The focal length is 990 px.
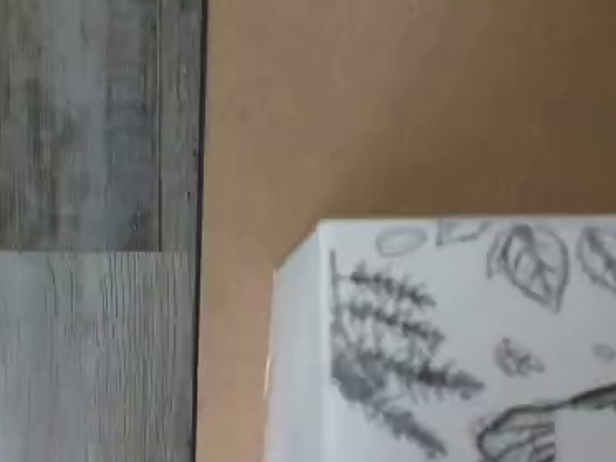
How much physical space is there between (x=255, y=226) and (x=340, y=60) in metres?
0.05

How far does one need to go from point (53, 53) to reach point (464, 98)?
0.510ft

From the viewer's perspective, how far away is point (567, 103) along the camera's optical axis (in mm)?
299

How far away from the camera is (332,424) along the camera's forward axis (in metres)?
0.11

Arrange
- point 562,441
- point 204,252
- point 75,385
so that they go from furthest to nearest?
1. point 75,385
2. point 204,252
3. point 562,441

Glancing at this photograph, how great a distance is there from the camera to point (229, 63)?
294mm

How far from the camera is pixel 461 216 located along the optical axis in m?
0.29

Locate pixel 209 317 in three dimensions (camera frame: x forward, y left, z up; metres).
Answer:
(0.289, 0.029, -0.025)

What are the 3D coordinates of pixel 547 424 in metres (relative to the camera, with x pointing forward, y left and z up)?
(0.108, -0.026, -0.021)

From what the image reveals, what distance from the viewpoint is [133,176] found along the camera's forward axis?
36.3 cm

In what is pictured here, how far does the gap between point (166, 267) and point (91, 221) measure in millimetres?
32

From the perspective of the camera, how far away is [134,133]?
1.195 ft

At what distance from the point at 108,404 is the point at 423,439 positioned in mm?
265

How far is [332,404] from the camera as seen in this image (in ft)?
0.36

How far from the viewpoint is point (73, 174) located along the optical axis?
361 millimetres

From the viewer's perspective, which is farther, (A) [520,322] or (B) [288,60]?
(B) [288,60]

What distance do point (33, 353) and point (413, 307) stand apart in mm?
271

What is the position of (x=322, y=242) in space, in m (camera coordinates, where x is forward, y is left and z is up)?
(0.112, -0.002, -0.001)

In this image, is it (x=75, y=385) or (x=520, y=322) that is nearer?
(x=520, y=322)

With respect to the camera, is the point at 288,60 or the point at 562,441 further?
the point at 288,60

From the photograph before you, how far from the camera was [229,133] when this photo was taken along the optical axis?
293mm

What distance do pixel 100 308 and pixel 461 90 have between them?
0.497 feet

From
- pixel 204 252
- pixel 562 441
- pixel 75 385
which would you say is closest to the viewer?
pixel 562 441
